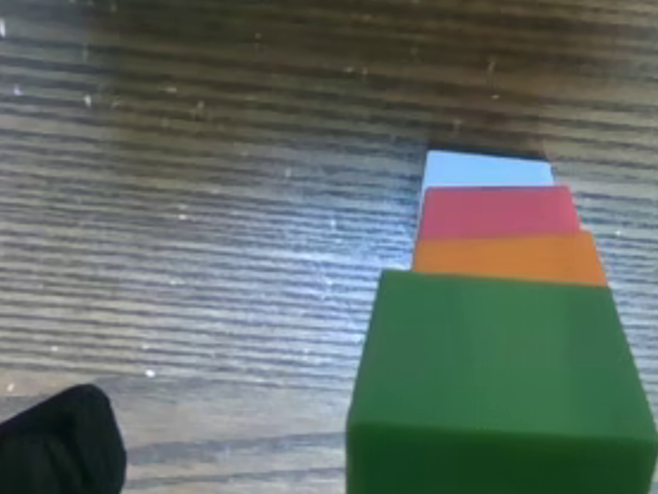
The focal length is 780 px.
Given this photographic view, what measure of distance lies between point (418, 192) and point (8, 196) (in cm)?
8.6

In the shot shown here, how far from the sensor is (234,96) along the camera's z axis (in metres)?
0.163

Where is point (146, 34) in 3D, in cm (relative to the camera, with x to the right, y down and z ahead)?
(-3.5, -4.2, 16.1)

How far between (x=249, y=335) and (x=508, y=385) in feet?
0.367

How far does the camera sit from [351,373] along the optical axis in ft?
0.610

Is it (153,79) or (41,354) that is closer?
(153,79)

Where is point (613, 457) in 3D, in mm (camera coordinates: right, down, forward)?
(28, 21, 73)

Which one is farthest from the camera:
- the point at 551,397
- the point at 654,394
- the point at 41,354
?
the point at 41,354

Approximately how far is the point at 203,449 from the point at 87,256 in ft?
0.180

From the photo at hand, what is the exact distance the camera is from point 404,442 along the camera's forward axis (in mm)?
77

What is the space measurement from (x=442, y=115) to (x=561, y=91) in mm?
25

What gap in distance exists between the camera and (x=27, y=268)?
18.8cm

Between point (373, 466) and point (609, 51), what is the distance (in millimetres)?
103

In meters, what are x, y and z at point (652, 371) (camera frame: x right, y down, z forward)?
(0.075, 0.030, 0.173)

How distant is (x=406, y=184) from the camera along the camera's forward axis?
164 mm

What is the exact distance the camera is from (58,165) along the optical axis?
0.176m

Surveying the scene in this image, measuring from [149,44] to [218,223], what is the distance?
39 millimetres

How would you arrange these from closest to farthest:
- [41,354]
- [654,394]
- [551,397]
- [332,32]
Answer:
[551,397], [332,32], [654,394], [41,354]

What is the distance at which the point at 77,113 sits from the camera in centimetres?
17.0

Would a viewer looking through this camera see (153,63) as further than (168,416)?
No

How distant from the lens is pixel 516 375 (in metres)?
0.082

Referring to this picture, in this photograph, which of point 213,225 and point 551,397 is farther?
point 213,225

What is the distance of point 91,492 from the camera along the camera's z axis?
0.102 meters
